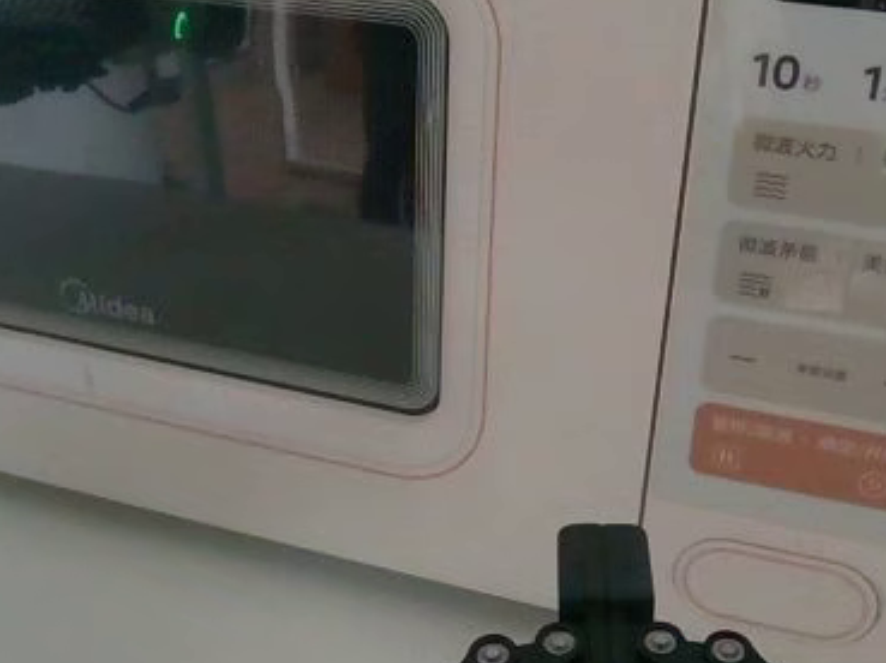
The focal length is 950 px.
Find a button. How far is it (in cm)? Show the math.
Pixel: (779, 594)
Edges: (673, 570), (879, 614)
Apparent size = sqrt((879 - 673)**2 + (614 - 570)**2) = 211 px
Physical size ~ 5.9 cm
Distance = focal length * physical size / apparent size = 950 * 5.9 / 211 = 26.6 cm
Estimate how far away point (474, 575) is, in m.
0.298
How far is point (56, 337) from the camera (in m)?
0.312
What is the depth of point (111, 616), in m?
0.300
